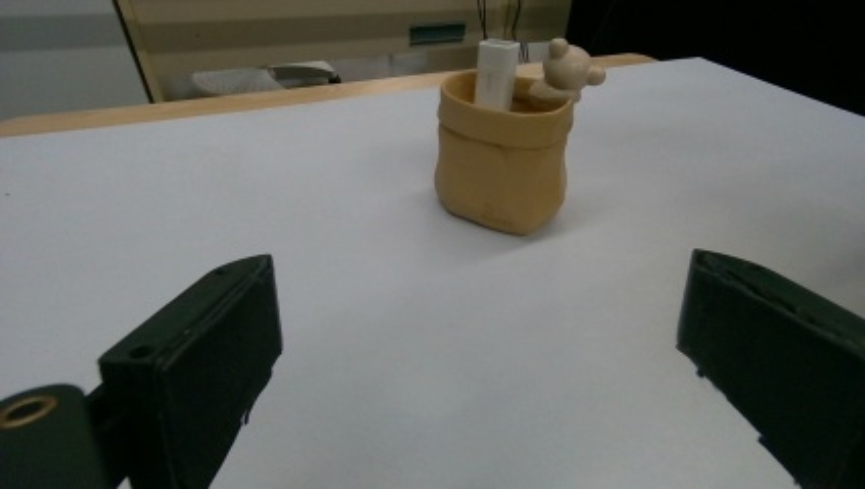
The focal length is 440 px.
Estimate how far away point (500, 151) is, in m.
0.241
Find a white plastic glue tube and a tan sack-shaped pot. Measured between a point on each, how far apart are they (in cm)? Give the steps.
White plastic glue tube: at (496, 51), depth ≈ 24.1 cm
Tan sack-shaped pot: at (500, 168), depth ≈ 24.7 cm
Gap in the image plane ≈ 6.3 cm
Depth gap = 24.7 - 24.1 = 0.6 cm
Straight-line distance = √(gap in the image plane² + depth gap²) = √(6.3² + 0.6²) = 6.3 cm
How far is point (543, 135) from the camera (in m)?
0.235
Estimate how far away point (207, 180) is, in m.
0.303
